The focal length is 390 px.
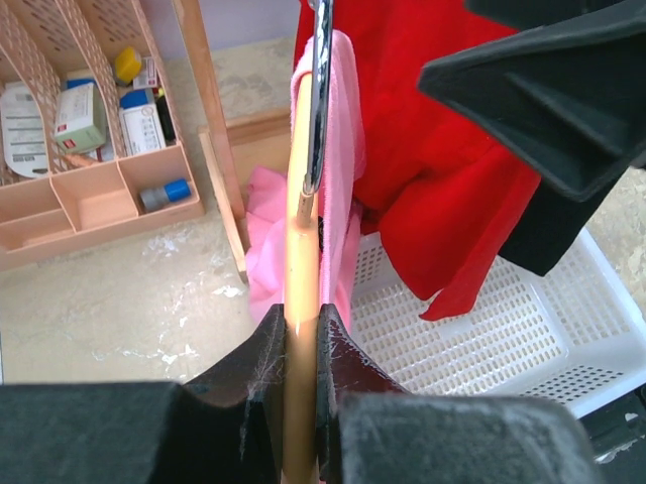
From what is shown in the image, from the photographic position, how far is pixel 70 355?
19.16 inches

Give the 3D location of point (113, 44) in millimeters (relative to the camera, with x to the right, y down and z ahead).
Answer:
(-342, -320, 618)

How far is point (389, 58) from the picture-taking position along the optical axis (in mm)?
371

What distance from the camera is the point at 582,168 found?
14.7cm

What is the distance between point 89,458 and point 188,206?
542 millimetres

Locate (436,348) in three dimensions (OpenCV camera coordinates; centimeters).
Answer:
(14.4, 13.7, 52.0)

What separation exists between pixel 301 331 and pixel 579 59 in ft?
0.409

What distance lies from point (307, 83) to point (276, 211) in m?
0.387

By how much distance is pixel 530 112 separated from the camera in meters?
0.148

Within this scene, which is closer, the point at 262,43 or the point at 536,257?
the point at 536,257

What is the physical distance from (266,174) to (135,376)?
315 millimetres

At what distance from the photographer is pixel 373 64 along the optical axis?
39.9 cm

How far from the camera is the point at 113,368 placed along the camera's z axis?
48.5 centimetres

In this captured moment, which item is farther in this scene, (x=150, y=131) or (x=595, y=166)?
(x=150, y=131)

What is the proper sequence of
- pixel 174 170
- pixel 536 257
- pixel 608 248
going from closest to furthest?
1. pixel 536 257
2. pixel 174 170
3. pixel 608 248

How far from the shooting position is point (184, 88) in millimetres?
660

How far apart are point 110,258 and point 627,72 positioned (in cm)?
57.7

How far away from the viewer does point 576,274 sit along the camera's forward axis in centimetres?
50.3

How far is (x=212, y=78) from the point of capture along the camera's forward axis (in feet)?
1.069

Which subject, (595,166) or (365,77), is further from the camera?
(365,77)

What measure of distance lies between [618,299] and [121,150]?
664 mm

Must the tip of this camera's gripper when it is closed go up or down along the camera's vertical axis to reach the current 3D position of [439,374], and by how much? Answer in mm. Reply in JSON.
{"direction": "down", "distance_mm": 143}

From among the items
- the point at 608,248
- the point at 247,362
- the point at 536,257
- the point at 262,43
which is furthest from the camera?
the point at 262,43

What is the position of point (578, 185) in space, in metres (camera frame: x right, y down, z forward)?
(0.095, -0.023, 0.148)

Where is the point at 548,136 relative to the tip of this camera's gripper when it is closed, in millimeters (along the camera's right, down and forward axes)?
(94, -67, 3)

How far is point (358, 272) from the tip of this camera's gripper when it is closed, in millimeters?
349

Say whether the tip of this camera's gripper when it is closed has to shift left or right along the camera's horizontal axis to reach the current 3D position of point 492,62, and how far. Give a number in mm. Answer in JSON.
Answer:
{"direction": "right", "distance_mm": 67}
